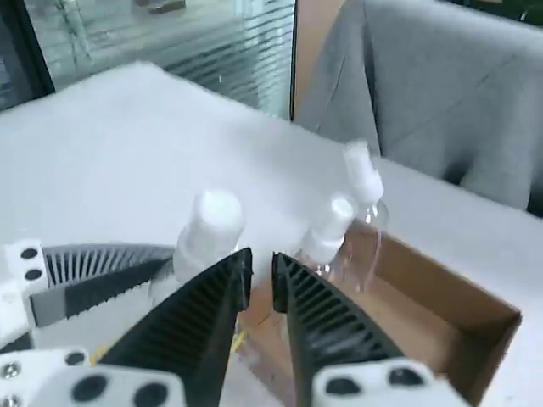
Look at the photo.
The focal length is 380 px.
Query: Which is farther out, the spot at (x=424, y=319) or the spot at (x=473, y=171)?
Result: the spot at (x=473, y=171)
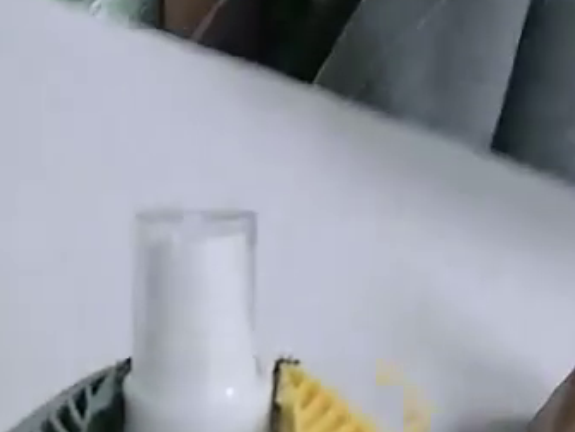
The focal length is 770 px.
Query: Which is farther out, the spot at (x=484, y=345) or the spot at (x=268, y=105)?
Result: the spot at (x=268, y=105)
